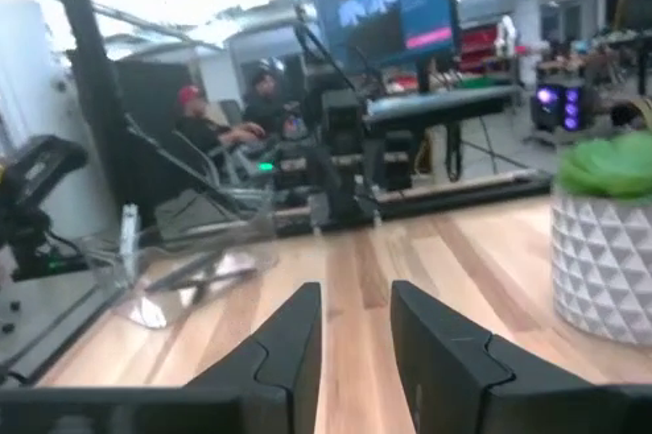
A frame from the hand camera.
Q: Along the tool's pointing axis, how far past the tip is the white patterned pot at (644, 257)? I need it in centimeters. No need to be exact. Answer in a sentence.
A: I'd say 20 centimetres.
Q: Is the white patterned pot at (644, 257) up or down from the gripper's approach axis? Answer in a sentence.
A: It's down.
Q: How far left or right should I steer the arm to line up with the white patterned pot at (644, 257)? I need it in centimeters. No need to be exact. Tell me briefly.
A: 24 centimetres right.
